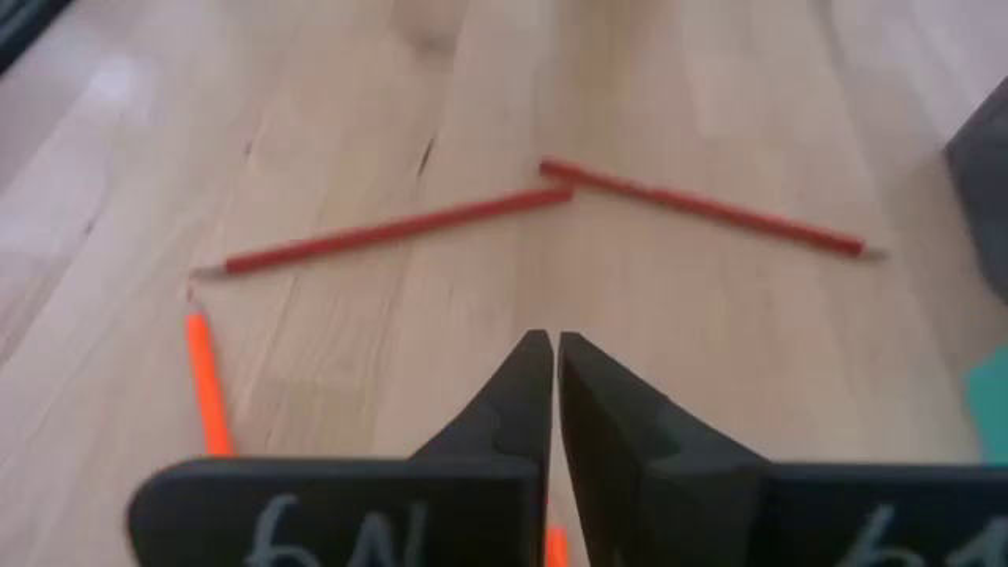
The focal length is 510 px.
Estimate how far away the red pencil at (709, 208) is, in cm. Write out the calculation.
Real span ≈ 17.6 cm
Edges: (540, 164), (884, 254)
Apparent span = √((884 - 540)² + (254 - 164)²) = 356 px
Depth = focal length × real span / apparent span = 510 × 17.6 / 356 = 25.2 cm
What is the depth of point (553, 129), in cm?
27.7
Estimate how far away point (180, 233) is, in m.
0.227
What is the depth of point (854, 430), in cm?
20.2
